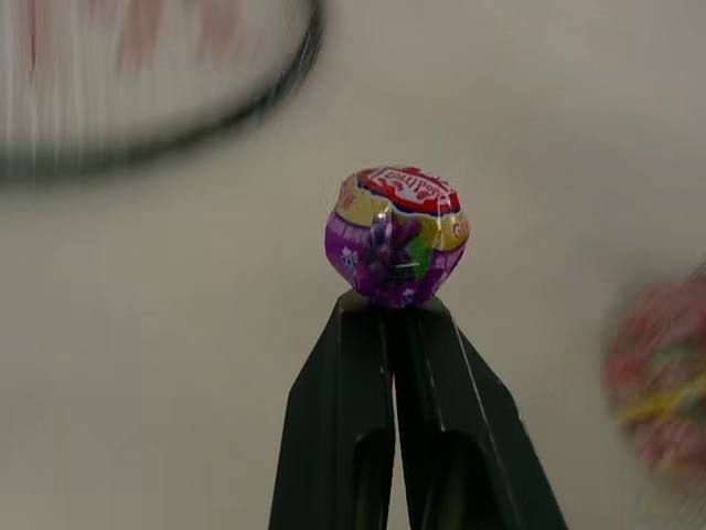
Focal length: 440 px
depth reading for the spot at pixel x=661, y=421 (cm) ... 19.4
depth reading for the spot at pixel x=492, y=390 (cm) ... 6.5
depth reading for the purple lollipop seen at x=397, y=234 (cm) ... 7.5
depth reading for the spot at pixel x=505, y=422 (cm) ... 6.1
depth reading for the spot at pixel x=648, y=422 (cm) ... 20.2
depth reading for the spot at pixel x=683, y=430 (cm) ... 18.2
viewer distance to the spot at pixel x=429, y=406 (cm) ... 6.2
